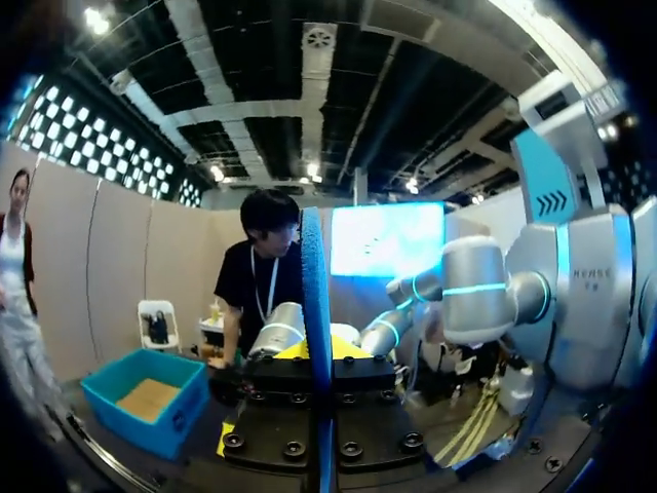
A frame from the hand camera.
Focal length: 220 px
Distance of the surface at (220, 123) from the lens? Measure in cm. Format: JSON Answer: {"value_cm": 495.5}
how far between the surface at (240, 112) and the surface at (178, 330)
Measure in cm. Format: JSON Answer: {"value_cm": 517.3}
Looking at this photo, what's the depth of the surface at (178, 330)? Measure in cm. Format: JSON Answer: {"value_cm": 198.3}
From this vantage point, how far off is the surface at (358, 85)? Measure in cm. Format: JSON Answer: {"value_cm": 392.3}
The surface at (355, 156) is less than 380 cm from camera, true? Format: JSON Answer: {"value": false}
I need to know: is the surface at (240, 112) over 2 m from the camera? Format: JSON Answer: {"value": true}
